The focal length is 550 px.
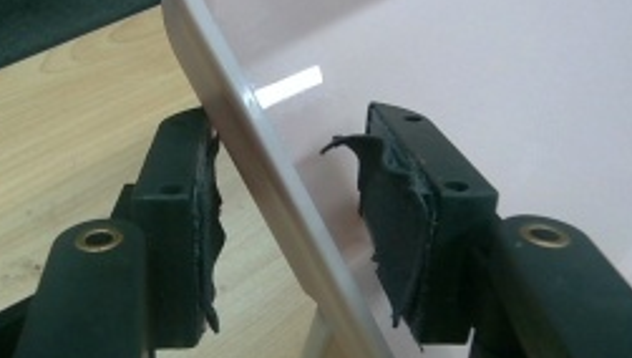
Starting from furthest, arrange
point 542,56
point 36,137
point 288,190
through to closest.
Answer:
point 36,137 > point 542,56 > point 288,190

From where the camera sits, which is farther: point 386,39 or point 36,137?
point 36,137

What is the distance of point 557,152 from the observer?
0.186 m

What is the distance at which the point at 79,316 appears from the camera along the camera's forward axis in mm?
59

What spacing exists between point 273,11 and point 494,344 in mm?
102

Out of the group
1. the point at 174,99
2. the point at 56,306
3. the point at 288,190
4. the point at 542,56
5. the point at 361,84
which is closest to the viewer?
the point at 56,306

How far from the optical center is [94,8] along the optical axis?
4.146 feet

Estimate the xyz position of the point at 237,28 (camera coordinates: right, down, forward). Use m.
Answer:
(-0.021, -0.039, 0.140)

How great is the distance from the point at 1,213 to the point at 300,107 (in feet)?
0.614

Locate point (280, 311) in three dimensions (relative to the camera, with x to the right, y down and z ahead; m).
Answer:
(-0.017, 0.061, 0.254)

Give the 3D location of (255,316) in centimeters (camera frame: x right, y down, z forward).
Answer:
(-2.8, 6.3, 25.0)

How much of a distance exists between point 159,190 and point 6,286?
0.196 metres

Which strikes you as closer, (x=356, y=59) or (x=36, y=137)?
(x=356, y=59)

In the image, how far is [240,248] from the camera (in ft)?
0.878

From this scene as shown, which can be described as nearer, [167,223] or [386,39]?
[167,223]

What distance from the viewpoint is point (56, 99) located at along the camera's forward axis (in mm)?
297

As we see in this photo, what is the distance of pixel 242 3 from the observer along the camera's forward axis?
14.2 cm

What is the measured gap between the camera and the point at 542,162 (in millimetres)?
183

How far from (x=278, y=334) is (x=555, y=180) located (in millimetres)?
133

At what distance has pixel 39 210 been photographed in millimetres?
256

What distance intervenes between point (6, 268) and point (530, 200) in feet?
0.719

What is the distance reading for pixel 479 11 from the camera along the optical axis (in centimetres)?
18.3
